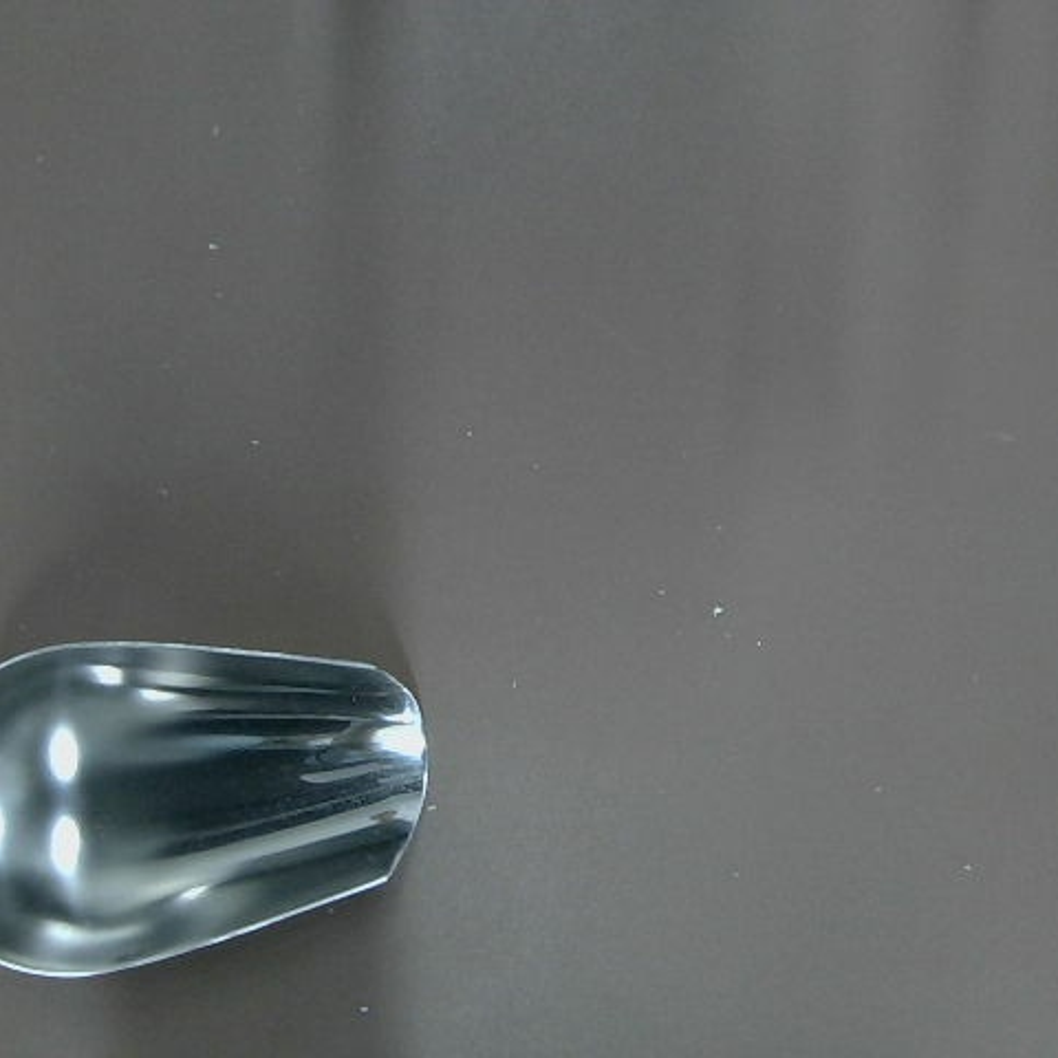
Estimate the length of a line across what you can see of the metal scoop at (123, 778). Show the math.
Physical size ≈ 9.7 cm
Opposite edges: (123, 644), (123, 968)
Size in pixels = 968 − 644 = 324 px
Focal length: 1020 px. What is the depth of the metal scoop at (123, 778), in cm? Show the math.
Depth = focal length × physical size ÷ size in pixels = 1020 × 9.7 ÷ 324 = 30.5 cm
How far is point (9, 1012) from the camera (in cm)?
33.9
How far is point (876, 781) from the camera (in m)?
0.34
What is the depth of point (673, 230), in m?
0.33
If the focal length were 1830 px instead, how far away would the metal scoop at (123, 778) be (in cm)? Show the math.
Depth = focal length × physical size ÷ size in pixels = 1830 × 9.7 ÷ 324 = 54.8 cm
